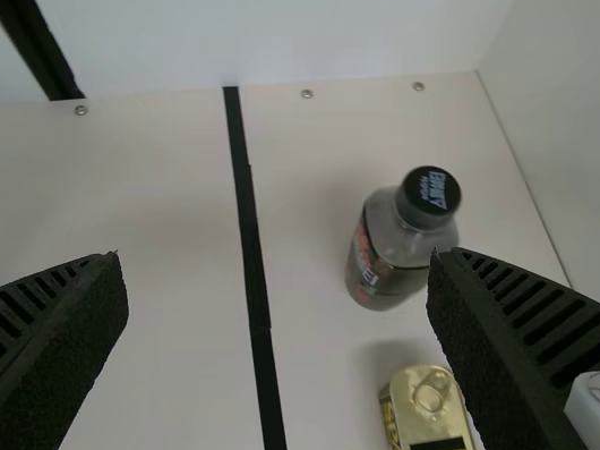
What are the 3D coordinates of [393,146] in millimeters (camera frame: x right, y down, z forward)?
(106, -88, 503)

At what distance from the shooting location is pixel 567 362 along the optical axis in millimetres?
70

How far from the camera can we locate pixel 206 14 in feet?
1.458

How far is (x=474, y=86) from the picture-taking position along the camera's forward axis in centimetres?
55.6

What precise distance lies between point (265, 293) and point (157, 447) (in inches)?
6.04

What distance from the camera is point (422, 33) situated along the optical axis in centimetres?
50.6

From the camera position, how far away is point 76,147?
0.477 meters

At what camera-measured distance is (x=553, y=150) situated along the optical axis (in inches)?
17.75

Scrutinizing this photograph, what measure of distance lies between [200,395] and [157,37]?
1.148ft

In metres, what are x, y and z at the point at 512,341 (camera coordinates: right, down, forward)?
(0.038, 0.021, 0.077)

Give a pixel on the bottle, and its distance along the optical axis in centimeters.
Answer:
(393, 254), 30.7 centimeters

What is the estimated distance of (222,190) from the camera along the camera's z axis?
0.462 meters

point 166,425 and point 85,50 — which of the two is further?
point 85,50

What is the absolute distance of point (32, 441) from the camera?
0.073 metres

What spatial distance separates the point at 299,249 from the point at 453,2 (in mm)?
314

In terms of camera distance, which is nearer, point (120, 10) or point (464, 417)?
point (464, 417)

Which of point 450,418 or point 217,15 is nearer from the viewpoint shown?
point 450,418

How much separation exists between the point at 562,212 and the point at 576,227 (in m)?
0.024
